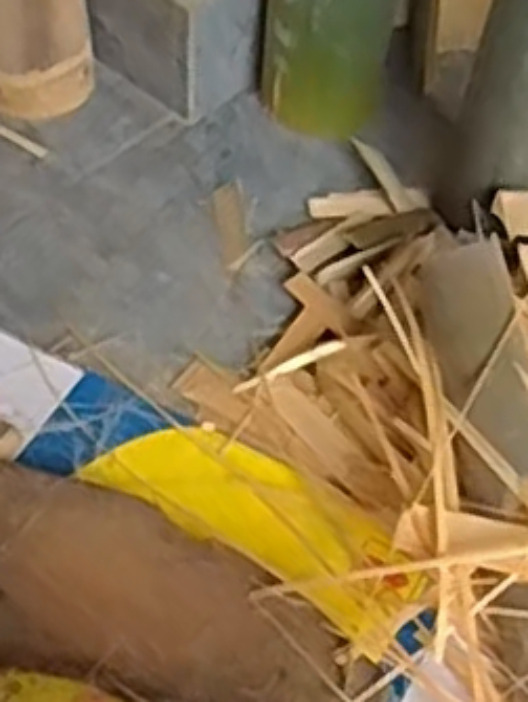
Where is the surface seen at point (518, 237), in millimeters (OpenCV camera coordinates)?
(157, -70, 762)

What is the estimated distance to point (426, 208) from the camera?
2.858 ft

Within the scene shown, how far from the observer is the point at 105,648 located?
61.8 centimetres

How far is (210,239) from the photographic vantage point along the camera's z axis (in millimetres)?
840

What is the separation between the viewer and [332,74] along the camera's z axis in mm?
881

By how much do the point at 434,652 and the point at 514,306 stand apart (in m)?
0.204

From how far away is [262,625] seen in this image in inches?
24.73

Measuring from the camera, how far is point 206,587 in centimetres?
63.8

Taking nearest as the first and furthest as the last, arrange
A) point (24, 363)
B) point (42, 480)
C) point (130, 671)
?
point (130, 671)
point (42, 480)
point (24, 363)

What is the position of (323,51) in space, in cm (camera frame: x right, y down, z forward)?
(4.2, -21.1, 87.0)

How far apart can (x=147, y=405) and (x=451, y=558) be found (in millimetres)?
218

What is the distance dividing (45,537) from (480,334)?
0.874 ft

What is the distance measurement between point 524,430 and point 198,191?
1.052 feet

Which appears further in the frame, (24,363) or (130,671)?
(24,363)

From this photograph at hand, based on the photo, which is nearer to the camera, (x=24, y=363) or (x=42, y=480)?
(x=42, y=480)

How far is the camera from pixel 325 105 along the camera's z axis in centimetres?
89.7

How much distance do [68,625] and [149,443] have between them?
0.456 feet

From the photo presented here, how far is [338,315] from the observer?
2.618ft

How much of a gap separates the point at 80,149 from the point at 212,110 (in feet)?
0.346

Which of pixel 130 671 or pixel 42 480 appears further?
pixel 42 480

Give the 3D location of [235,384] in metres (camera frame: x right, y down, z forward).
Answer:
(-0.017, 0.020, 0.757)

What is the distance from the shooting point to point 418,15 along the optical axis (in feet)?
3.048

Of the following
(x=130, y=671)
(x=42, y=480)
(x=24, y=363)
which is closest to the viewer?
(x=130, y=671)
